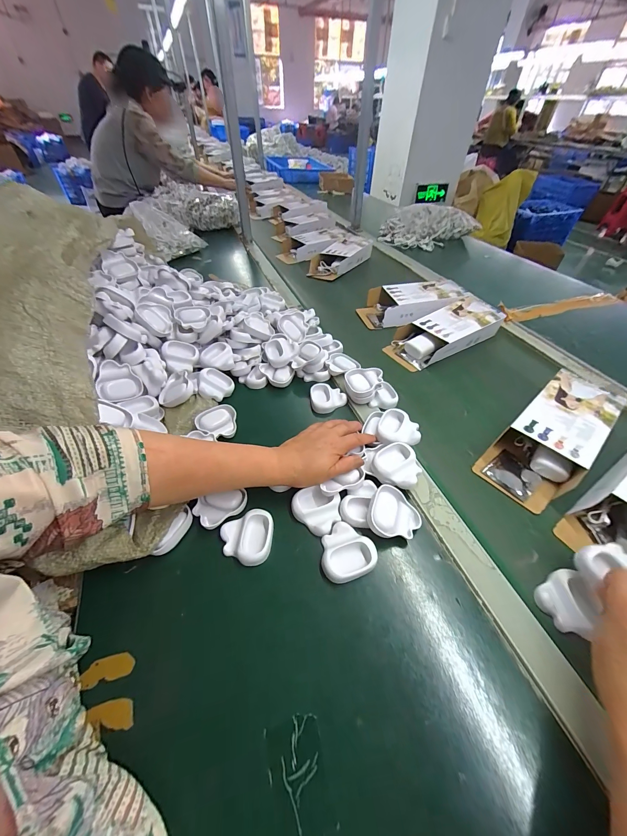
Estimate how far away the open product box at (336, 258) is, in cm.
94.6
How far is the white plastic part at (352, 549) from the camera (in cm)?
34.6
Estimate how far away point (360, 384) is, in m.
0.507
